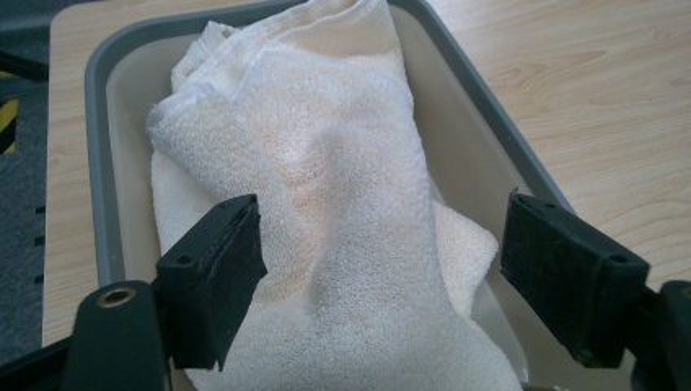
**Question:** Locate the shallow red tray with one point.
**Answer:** Not in frame

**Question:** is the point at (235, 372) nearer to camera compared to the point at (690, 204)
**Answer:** Yep

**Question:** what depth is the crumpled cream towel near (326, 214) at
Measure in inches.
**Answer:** About 6.1 inches

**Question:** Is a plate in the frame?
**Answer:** Nope

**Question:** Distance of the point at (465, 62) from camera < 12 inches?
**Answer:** Yep

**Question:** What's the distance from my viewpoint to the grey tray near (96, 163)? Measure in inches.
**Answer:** About 6.0 inches

